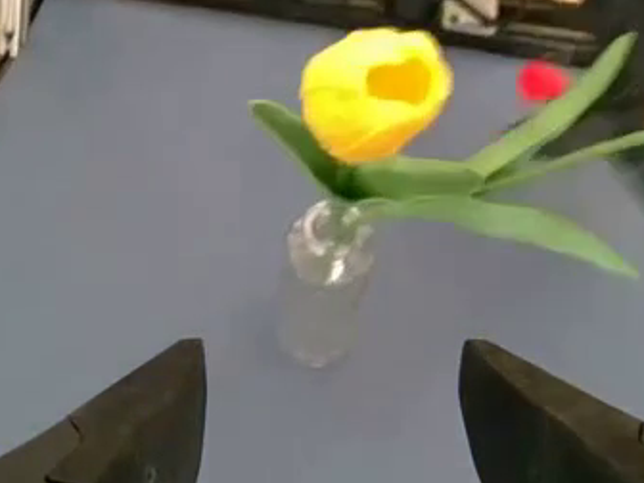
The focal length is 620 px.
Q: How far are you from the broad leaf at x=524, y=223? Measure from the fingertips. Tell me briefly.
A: Measured from the fingertips, the broad leaf at x=524, y=223 is 17 cm away.
